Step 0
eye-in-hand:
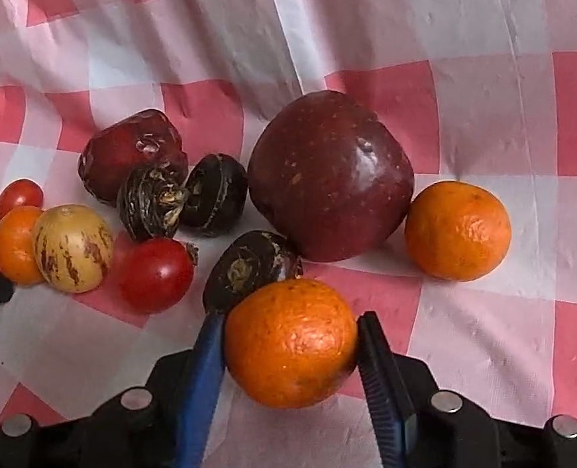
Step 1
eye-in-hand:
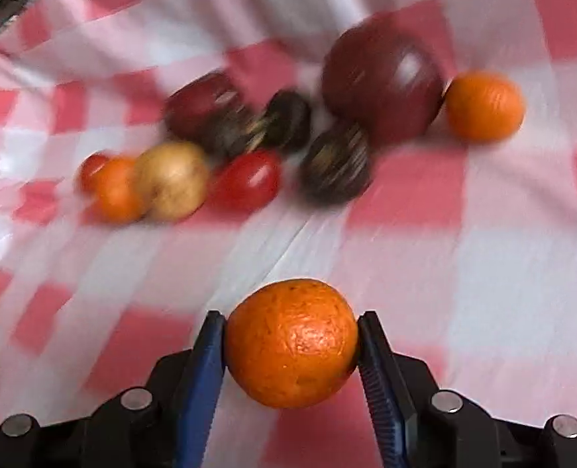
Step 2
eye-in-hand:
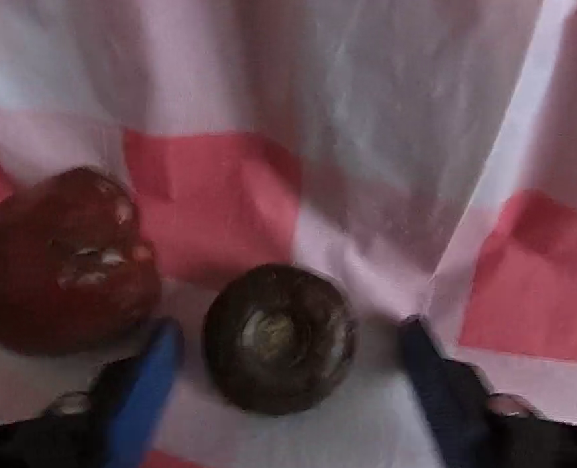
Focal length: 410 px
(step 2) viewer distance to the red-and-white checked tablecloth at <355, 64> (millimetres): 77
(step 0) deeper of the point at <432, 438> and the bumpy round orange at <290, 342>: bumpy round orange at <290, 342>
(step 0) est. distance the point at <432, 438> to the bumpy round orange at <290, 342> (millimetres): 44
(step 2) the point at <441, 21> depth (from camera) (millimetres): 62
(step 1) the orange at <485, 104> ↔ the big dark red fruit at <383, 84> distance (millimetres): 49
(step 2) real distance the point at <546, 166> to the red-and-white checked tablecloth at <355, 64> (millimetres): 55
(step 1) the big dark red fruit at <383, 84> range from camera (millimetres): 178
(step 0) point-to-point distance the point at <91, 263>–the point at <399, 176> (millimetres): 143
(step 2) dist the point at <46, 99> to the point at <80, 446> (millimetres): 103
